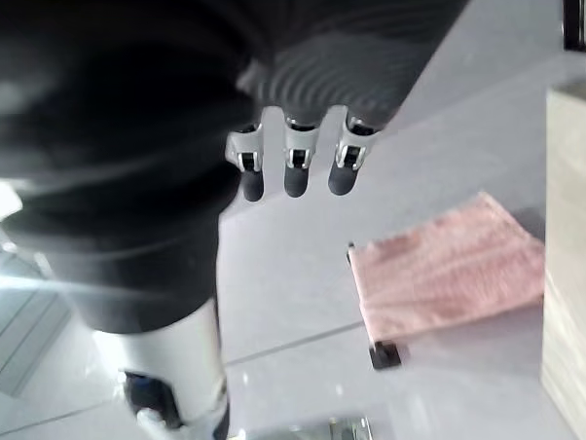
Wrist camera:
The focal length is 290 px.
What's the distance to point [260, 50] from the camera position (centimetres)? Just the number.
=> 6.7
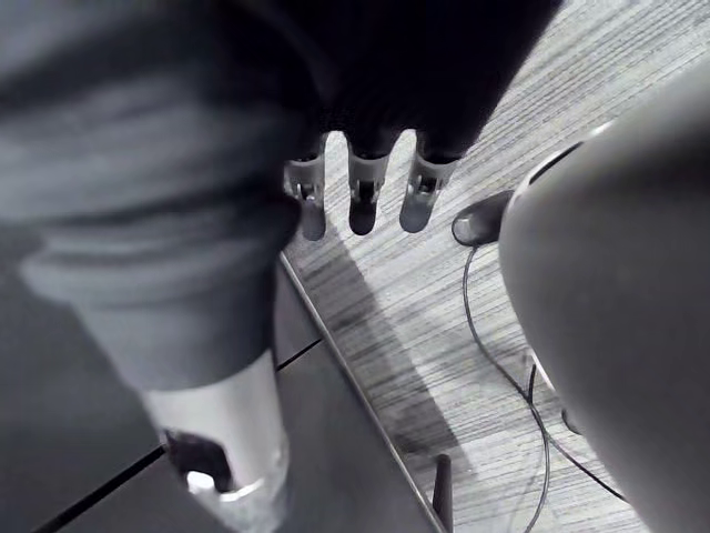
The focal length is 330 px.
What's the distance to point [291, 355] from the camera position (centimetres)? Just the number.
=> 36.7
